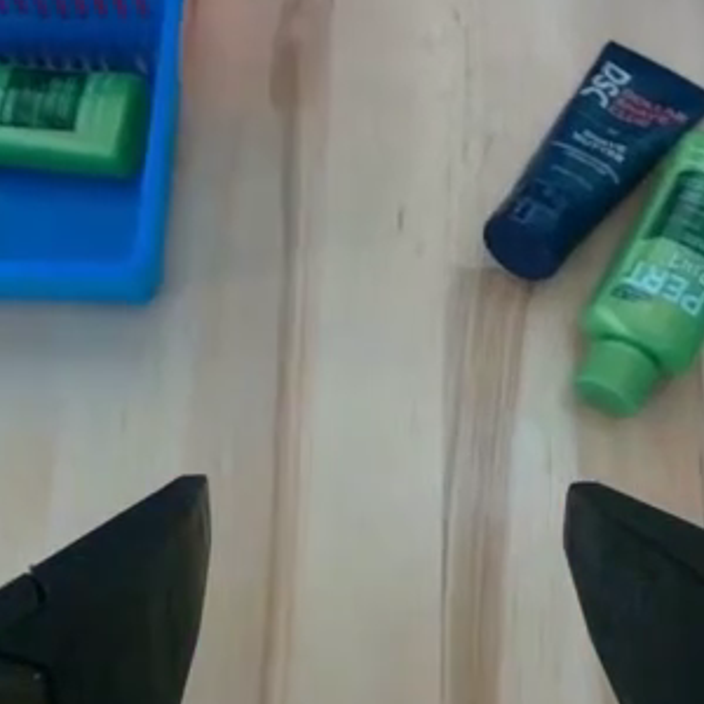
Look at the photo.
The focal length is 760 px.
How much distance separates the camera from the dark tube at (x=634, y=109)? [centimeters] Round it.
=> 27 centimeters.
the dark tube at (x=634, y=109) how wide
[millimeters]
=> 34 millimeters.
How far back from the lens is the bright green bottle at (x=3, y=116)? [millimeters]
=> 267 millimeters.
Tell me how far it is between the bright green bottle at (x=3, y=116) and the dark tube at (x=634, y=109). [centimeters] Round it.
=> 22 centimeters.
